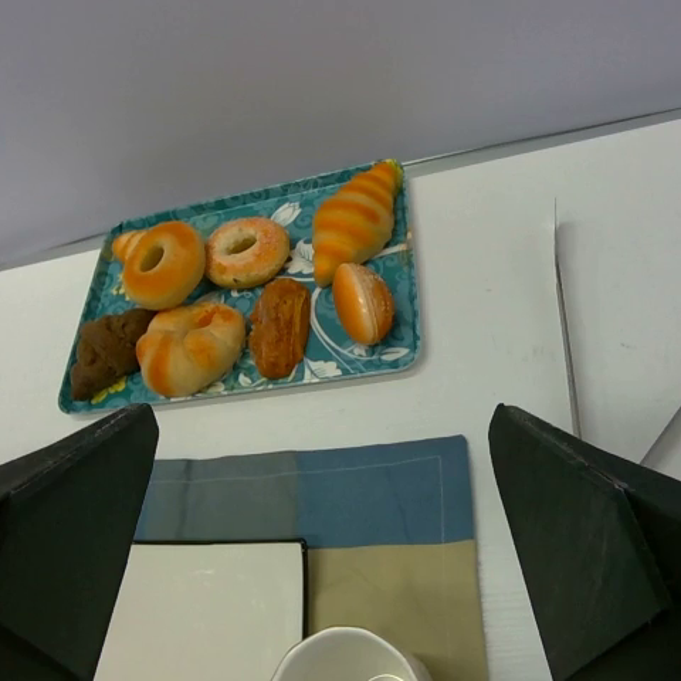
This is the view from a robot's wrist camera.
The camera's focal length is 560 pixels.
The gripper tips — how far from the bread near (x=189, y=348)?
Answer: Distance is 38.2cm.
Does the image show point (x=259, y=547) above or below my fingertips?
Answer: Point (x=259, y=547) appears below the fingertips in the image.
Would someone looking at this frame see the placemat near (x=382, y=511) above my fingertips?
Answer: No.
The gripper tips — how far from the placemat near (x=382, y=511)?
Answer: Distance is 30.0cm.
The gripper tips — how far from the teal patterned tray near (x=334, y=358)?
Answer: Distance is 36.2cm.
